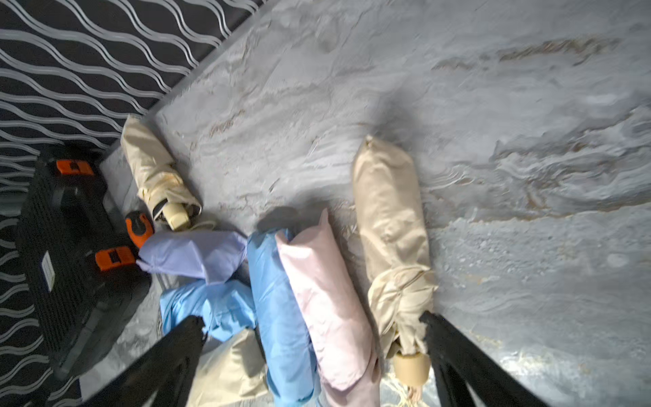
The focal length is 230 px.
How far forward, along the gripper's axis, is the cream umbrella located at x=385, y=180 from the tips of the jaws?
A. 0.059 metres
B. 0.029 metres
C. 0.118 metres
C.
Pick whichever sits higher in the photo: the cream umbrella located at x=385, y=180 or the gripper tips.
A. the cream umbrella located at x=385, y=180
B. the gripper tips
A.
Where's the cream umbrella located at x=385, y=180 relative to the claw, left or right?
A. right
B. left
A.
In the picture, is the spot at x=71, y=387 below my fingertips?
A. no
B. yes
B.
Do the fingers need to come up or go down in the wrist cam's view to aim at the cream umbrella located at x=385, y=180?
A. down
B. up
B.
